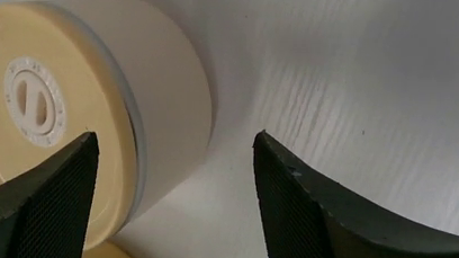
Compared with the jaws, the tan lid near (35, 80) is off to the left.
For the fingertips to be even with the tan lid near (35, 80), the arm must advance 1.6 in.
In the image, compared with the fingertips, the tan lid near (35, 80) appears higher.
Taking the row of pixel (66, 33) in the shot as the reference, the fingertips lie below it.
